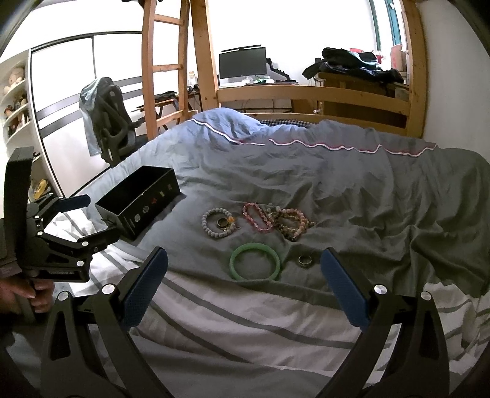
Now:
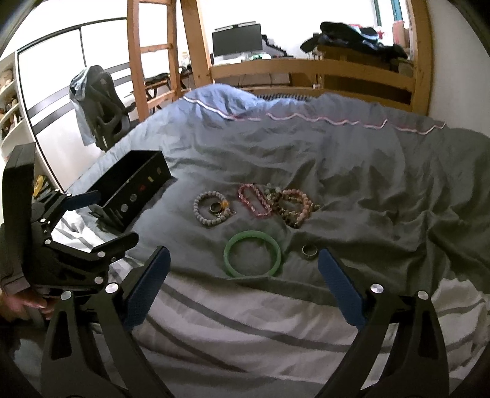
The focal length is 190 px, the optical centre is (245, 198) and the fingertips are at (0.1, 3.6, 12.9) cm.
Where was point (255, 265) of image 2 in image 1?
[257, 272]
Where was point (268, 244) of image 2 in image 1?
[268, 254]
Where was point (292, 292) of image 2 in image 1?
[290, 293]
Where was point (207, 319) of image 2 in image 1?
[215, 315]
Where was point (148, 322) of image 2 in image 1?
[161, 316]
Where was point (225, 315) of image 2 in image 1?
[230, 312]
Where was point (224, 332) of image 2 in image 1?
[230, 326]
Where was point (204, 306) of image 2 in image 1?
[212, 303]
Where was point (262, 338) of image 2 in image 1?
[263, 331]
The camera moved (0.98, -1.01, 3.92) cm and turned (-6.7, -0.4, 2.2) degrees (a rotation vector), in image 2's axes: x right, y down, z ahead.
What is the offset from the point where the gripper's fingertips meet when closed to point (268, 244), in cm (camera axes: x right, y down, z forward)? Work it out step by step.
Same point in image 1: (268, 254)
Lens distortion: too large to triangulate
Depth ≈ 24.8 cm
Right of the camera ≈ 3.1 cm
Down from the camera ≈ 6.2 cm
Offset = (right, down, depth) − fingertips = (3.1, 6.2, 24.8) − (0.1, 3.6, 12.9) = (3.0, 2.6, 11.9) cm
Between the fingers? no
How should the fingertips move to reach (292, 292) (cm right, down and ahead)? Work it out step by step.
Same point in image 1: (290, 293)
Lens distortion: significant, but it mostly cancels in the depth
Corrected for the turn = (290, 293) rotated by (6.7, 0.4, -2.2) degrees = (292, 265)
Disparity in y = 265 − 292 = -27 px
Pixels from centre = 265 − 198 = 67 px
Depth = (focal length × move down − pixels from centre × move ahead) / disparity = (190 × (-1.01) − 67 × 3.92) / (-27) = (-191.9 − 262.64) / (-27) = -454.54 / (-27) = 16.8 cm
Right of the camera ≈ 4.8 cm
Down from the camera ≈ 9.3 cm
Offset = (right, down, depth) − fingertips = (4.8, 9.3, 16.8) − (0.1, 3.6, 12.9) = (4.7, 5.7, 3.9) cm
Between the fingers? no
